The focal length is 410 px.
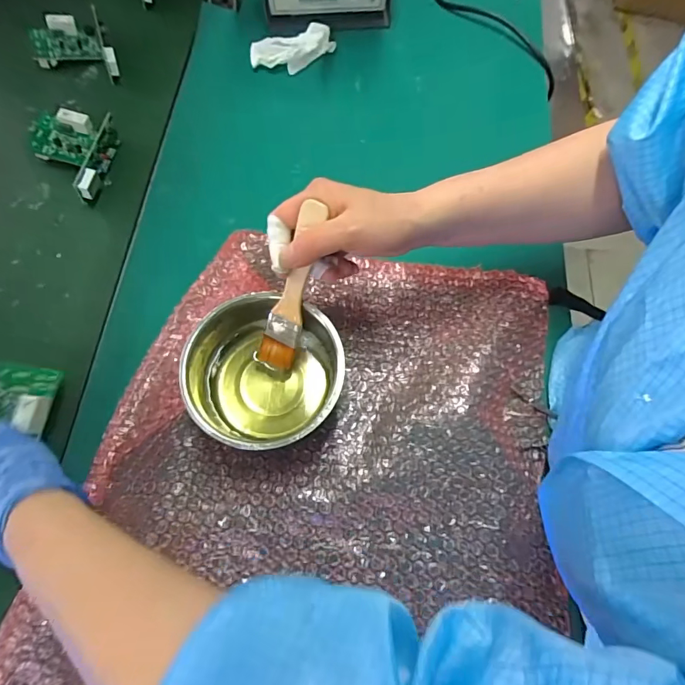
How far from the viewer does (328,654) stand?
145 millimetres

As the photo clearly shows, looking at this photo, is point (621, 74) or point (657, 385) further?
point (621, 74)

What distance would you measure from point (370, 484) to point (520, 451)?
0.138 m

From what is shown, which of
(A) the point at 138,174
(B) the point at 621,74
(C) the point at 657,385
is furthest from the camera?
(B) the point at 621,74

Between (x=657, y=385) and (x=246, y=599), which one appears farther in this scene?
(x=657, y=385)

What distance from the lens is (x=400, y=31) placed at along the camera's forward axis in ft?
1.765

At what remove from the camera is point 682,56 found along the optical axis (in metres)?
0.249

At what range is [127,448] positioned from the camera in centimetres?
32.1

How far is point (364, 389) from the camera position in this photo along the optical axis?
1.245 ft

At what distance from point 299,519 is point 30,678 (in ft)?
0.661

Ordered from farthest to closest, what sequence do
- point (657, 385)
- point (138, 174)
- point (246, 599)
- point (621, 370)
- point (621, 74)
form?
point (621, 74), point (138, 174), point (621, 370), point (657, 385), point (246, 599)

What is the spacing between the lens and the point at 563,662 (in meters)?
0.130

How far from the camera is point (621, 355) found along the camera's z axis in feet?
0.723

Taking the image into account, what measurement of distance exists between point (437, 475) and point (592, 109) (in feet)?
5.728

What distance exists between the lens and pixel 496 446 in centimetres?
34.7

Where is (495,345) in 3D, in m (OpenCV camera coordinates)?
(0.142, 0.003, 0.376)

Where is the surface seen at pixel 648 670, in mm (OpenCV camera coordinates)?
(88, 94, 117)

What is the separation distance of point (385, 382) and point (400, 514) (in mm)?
114

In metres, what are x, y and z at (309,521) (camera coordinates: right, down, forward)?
(-0.027, 0.147, 0.334)

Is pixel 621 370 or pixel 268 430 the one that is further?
pixel 268 430

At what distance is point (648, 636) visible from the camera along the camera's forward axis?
0.148 m

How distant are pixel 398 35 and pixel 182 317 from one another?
471 millimetres

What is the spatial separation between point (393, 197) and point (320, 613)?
25.7 cm
